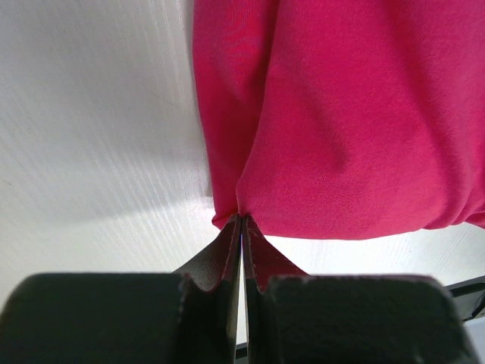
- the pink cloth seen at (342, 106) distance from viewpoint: 4.2 inches
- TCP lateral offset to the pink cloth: 1.4 inches to the right
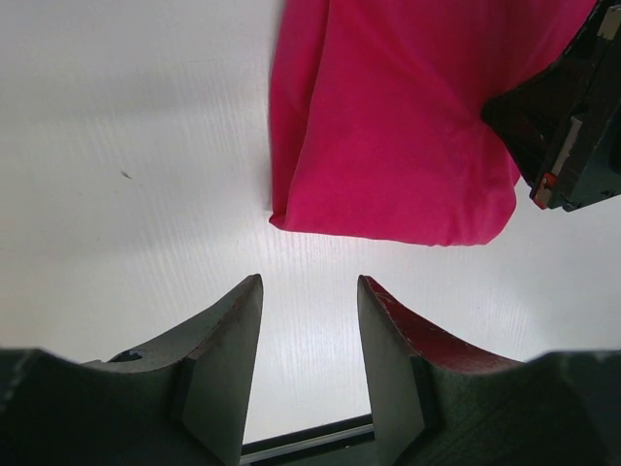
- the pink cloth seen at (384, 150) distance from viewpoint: 9.2 inches
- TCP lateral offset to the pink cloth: 1.8 inches to the right
